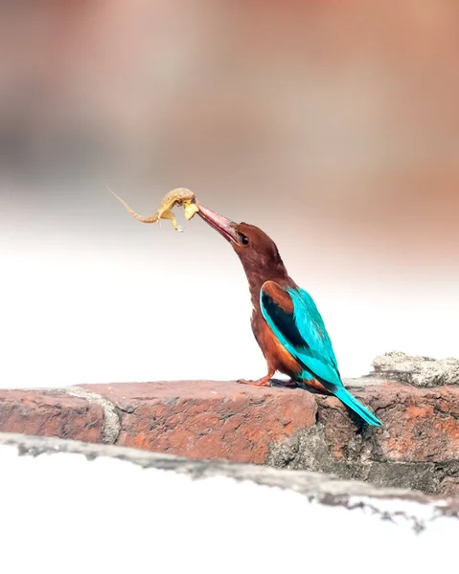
From the viewpoint of this photo, the lizard is 121 cm away.
From the viewpoint of this photo, point [263, 426] is 96 cm away.
From the viewpoint of this photo, the red brick at [207, 417] is 94 cm away.
From the viewpoint of this photo, the bird is 113 cm away.
From the viewpoint of this photo, point [259, 438] is 96 cm away.
From the viewpoint of this photo, point [253, 254] is 115 cm away.
The distance between the camera and point [46, 458] comes out to 71 cm.
